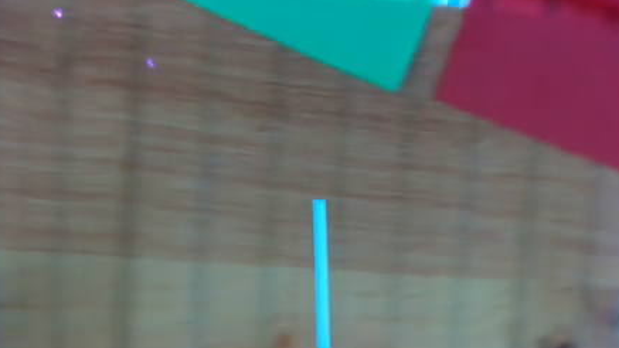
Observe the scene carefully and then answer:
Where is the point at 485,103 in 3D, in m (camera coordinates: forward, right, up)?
(0.392, 0.107, 0.043)

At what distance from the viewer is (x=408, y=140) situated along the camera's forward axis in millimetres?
389

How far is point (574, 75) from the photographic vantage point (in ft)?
1.30

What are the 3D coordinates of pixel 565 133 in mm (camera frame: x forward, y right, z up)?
(396, 159, 25)

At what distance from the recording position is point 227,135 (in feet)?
1.25

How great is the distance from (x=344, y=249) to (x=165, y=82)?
14.5 cm

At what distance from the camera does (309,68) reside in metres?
0.38

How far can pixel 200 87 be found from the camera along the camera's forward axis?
0.38 m

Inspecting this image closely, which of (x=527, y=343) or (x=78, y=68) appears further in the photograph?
(x=527, y=343)

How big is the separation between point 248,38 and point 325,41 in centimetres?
4.5

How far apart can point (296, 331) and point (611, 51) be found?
26.0 cm

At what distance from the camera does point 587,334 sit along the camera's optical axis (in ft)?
1.32

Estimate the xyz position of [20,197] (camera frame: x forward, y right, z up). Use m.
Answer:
(0.373, -0.165, -0.014)

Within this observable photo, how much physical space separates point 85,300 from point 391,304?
0.602 feet

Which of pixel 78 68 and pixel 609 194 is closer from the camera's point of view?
pixel 78 68

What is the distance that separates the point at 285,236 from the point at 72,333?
0.450 ft

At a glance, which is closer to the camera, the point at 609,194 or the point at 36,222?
the point at 36,222

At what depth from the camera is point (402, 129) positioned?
1.274ft

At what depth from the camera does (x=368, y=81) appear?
38.5 centimetres

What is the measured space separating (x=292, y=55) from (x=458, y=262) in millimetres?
162

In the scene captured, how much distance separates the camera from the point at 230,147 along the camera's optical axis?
0.38 metres
